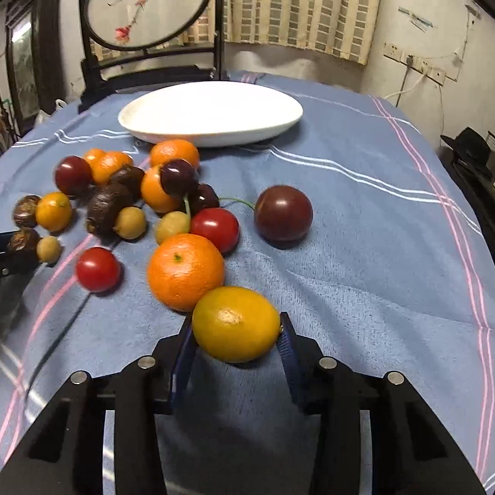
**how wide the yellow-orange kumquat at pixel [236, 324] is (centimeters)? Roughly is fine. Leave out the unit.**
4

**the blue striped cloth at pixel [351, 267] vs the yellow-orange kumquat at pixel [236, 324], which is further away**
blue striped cloth

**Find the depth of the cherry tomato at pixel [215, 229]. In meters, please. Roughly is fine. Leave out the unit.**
0.14

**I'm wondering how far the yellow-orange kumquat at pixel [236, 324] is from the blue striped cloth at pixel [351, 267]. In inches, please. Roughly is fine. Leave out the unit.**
4

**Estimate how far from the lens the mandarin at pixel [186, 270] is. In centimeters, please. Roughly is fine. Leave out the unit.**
11

